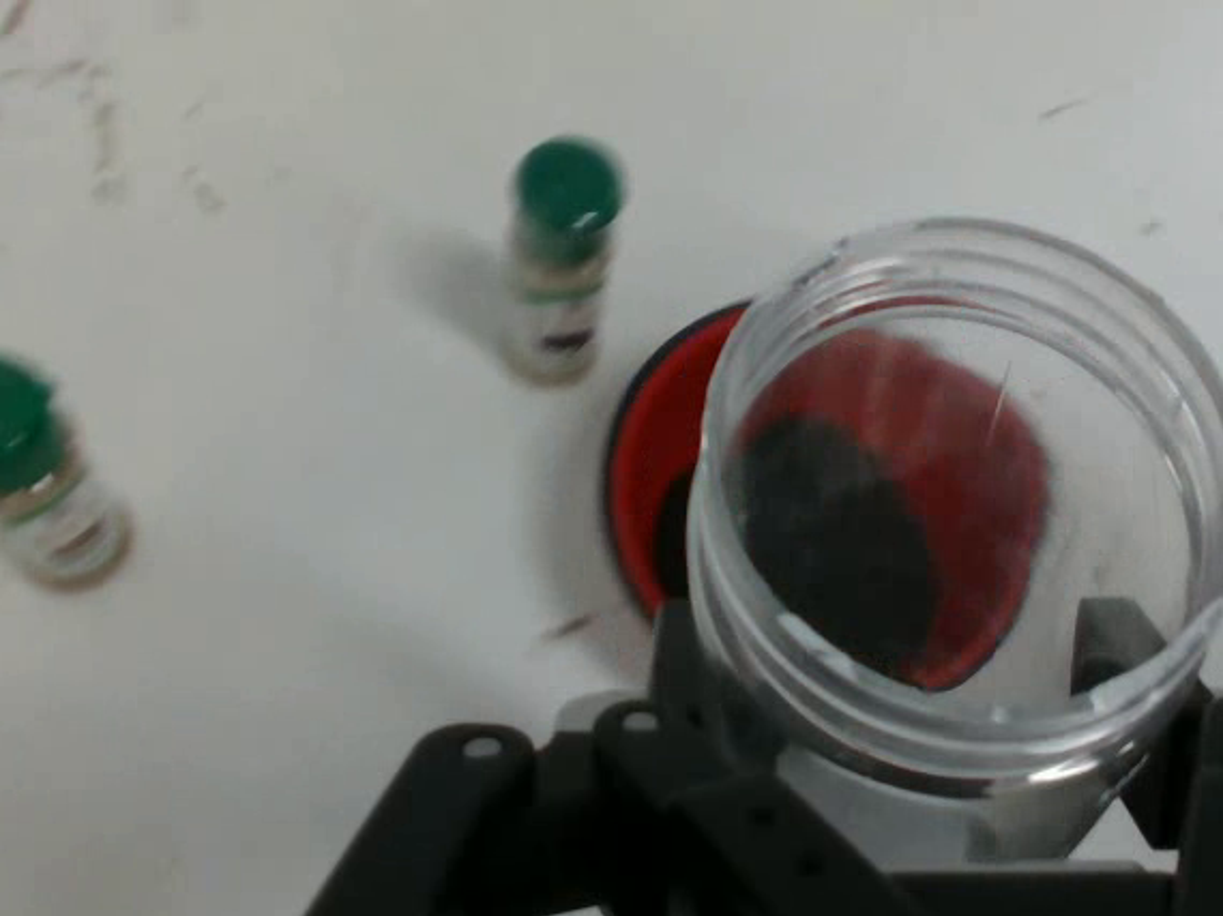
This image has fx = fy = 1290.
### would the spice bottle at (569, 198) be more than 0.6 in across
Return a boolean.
True

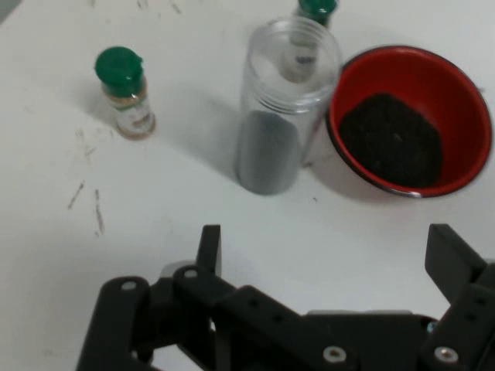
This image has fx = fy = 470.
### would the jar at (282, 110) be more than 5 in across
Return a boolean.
False

